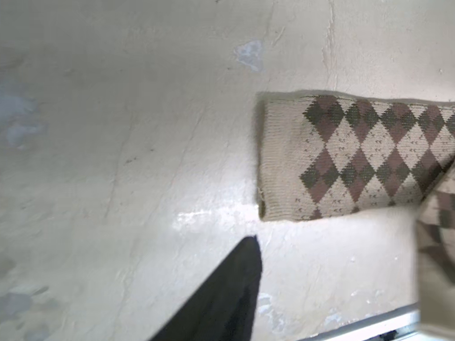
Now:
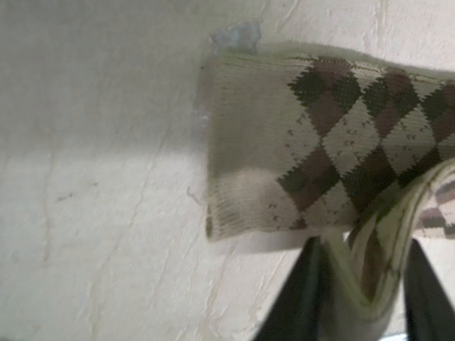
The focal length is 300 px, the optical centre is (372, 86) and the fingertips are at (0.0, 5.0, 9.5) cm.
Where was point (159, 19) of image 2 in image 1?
[207, 39]
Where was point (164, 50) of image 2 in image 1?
[207, 57]
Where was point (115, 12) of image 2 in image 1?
[183, 35]
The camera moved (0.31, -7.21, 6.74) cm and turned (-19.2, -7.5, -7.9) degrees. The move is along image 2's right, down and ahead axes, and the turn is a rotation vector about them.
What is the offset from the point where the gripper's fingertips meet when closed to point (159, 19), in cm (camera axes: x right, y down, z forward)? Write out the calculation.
Match in image 1: (207, 39)
Lens distortion: small
With the camera's turn undone = (207, 39) rotated by (19.2, 7.5, 7.9) degrees = (253, -89)
Shift in y = -89 - 19 = -108 px
Pixels from centre = -89 - 86 = -175 px
Depth = (focal length * move down - pixels from centre * move ahead) / shift = (300 * (-7.21) - (-175) * 6.74) / (-108) = (-2163 - (-1179.5)) / (-108) = -983.5 / (-108) = 9.1 cm
Right of the camera = (x - centre x) * depth / focal length = (159 - 372) * 9.1 / 300 = -6.5 cm
Down from the camera = (y - centre y) * depth / focal length = (19 - 86) * 9.1 / 300 = -2.0 cm
Offset = (right, down, depth) - fingertips = (-6.5, -2.0, 9.1) - (0.0, 5.0, 9.5) = (-6.5, -7.0, -0.4) cm
Is that point where the fingertips would close? no
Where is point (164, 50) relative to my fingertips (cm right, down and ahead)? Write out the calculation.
Match in image 1: (207, 57)
Lens distortion: small
With the camera's turn undone = (207, 57) rotated by (19.2, 7.5, 7.9) degrees = (254, -68)
Shift in y = -68 - 50 = -118 px
Pixels from centre = -68 - 86 = -154 px
Depth = (focal length * move down - pixels from centre * move ahead) / shift = (300 * (-7.21) - (-154) * 6.74) / (-118) = (-2163 - (-1037.96)) / (-118) = -1125.04 / (-118) = 9.5 cm
Right of the camera = (x - centre x) * depth / focal length = (164 - 372) * 9.5 / 300 = -6.6 cm
Down from the camera = (y - centre y) * depth / focal length = (50 - 86) * 9.5 / 300 = -1.1 cm
Offset = (right, down, depth) - fingertips = (-6.6, -1.1, 9.5) - (0.0, 5.0, 9.5) = (-6.6, -6.1, 0.0) cm
Is that point where the fingertips would close? no
